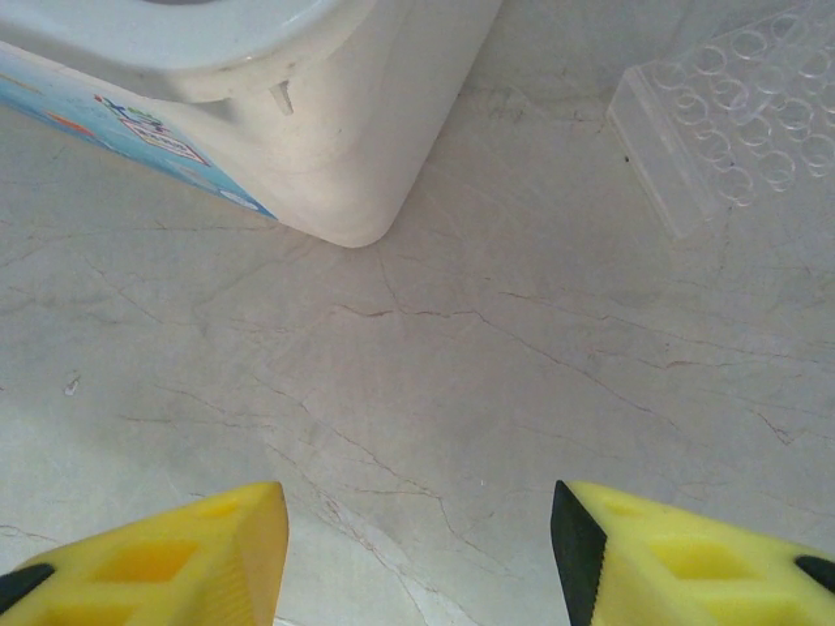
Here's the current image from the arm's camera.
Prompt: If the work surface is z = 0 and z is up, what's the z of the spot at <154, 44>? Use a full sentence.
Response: The spot at <154, 44> is 6.8 inches above the work surface.

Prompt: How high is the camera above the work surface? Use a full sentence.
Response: The camera is 9.5 inches above the work surface.

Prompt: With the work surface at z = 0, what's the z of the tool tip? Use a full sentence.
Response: The tool tip's height over the work surface is 5.6 inches.

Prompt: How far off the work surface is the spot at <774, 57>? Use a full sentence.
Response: Measured up from the work surface, the spot at <774, 57> is at 1.1 inches.

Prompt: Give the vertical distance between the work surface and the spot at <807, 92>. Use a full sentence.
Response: The spot at <807, 92> is 1.2 inches above the work surface.

